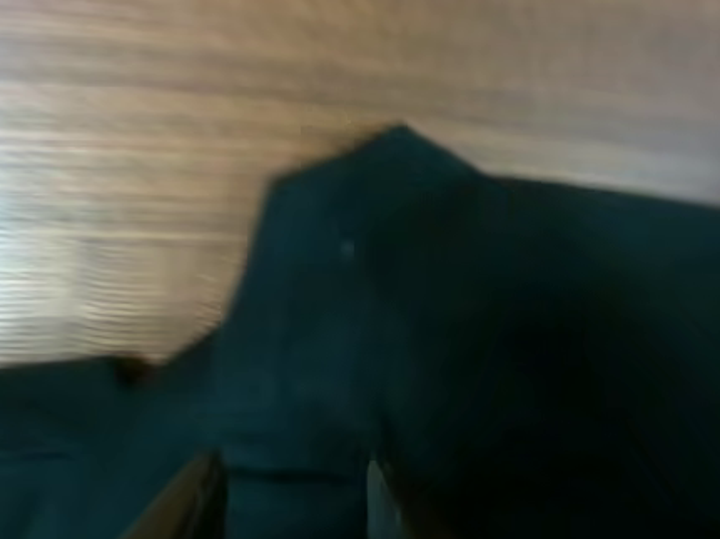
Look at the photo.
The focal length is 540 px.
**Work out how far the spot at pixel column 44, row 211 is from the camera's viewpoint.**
about 15.7 cm

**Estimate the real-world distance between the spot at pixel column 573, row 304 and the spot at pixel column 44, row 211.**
about 17.9 cm

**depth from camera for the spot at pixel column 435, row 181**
about 19.1 cm

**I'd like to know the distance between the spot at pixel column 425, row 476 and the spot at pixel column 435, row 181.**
about 9.7 cm

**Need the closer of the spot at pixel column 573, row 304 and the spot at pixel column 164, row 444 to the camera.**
the spot at pixel column 164, row 444

